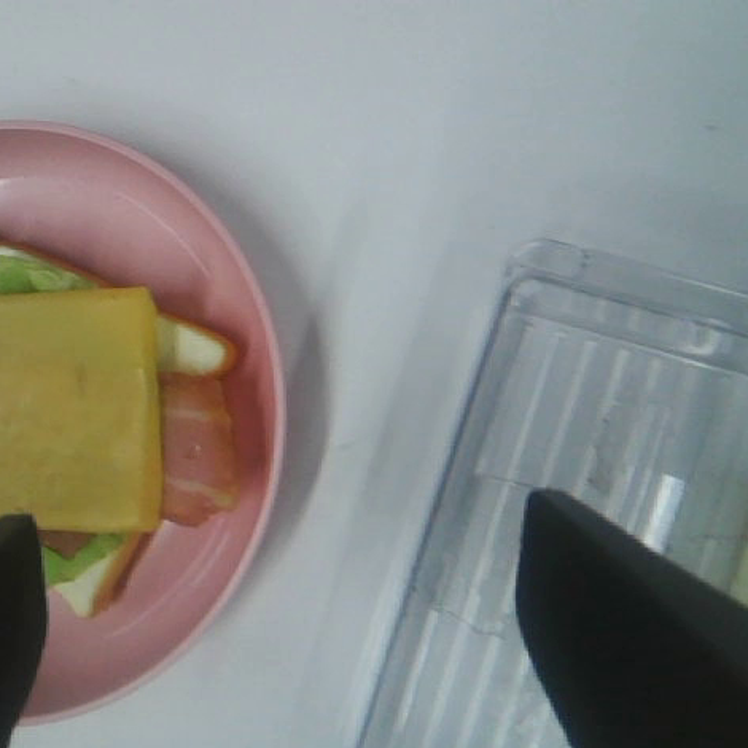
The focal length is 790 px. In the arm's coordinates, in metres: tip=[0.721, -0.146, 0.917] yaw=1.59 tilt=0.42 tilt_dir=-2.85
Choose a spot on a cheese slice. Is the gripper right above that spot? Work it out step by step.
Cheese slice: pixel (37, 393)
Spot straight below the gripper: (312, 459)
Error right in the image ≈ -0.090 m
Error up in the image ≈ 0.024 m
Image right, in the arm's axes = (cos(yaw), sin(yaw)) = (cos(1.59), sin(1.59)) = (-0.019, 1.000)
Image up, in the arm's axes = (-sin(yaw), cos(yaw)) = (-1.000, -0.019)
Move = error right × image right + error up × image up = -0.090 × (-0.019, 1.000) + 0.024 × (-1.000, -0.019) = (-0.022, -0.090) m
New position = tip + move = (0.721, -0.146) + (-0.022, -0.090) = (0.699, -0.236) m
Distance to move = √((-0.022)² + (-0.090)²) = 0.093 m
Lined up (within 0.02 m)? 0.093 ≥ 0.02, so no
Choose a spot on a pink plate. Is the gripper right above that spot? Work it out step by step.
Pink plate: pixel (51, 187)
Spot straight below the gripper: (312, 459)
Error right in the image ≈ -0.095 m
Error up in the image ≈ 0.099 m
Image right, in the arm's axes = (cos(yaw), sin(yaw)) = (cos(1.59), sin(1.59)) = (-0.019, 1.000)
Image up, in the arm's axes = (-sin(yaw), cos(yaw)) = (-1.000, -0.019)
Move = error right × image right + error up × image up = -0.095 × (-0.019, 1.000) + 0.099 × (-1.000, -0.019) = (-0.097, -0.097) m
New position = tip + move = (0.721, -0.146) + (-0.097, -0.097) = (0.624, -0.243) m
Distance to move = √((-0.097)² + (-0.097)²) = 0.137 m
Lined up (within 0.02 m)? 0.137 ≥ 0.02, so no
